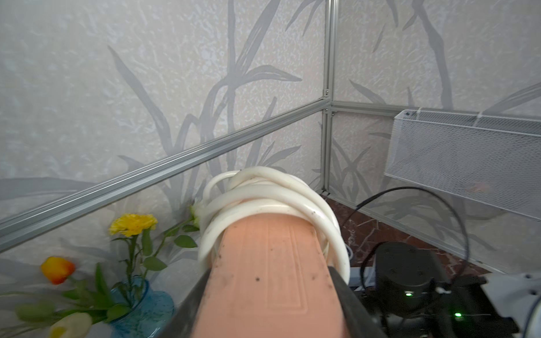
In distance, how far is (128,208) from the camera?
1.317 feet

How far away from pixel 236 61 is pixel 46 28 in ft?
1.047

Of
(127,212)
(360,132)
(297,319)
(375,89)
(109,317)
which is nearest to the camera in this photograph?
(297,319)

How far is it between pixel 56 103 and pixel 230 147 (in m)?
0.301

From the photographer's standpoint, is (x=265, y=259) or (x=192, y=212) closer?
(x=265, y=259)

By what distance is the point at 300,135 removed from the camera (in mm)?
752

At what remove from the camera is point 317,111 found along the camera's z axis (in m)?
0.750

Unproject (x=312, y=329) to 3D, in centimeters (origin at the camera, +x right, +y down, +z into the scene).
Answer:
(1.3, 4.7, 6.1)

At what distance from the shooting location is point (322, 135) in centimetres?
85.9

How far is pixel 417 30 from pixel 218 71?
1.850ft

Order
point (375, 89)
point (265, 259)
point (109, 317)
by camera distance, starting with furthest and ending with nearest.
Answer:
point (375, 89) > point (109, 317) > point (265, 259)

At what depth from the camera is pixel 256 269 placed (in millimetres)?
80

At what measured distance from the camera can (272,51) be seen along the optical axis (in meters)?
0.553

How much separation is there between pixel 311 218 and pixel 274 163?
0.592m

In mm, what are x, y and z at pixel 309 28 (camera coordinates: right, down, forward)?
(127, -429, 628)

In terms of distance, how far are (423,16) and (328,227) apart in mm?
708

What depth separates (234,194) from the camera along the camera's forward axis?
0.107 metres

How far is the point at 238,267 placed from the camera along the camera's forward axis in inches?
3.17

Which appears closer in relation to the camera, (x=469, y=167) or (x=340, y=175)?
(x=469, y=167)

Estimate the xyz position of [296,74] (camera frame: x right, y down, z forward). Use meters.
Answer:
(0.087, -0.298, 0.647)

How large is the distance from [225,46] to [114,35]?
0.695ft

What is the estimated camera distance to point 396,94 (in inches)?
24.76

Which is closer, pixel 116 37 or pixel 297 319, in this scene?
pixel 297 319
